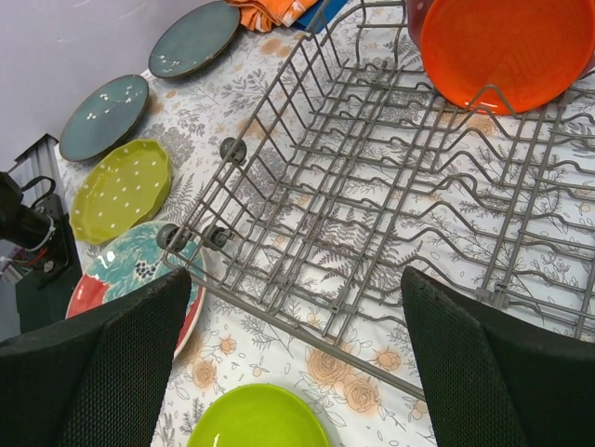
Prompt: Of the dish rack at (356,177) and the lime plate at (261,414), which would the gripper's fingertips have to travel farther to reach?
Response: the dish rack

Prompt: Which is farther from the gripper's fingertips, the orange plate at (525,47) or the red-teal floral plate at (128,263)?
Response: the red-teal floral plate

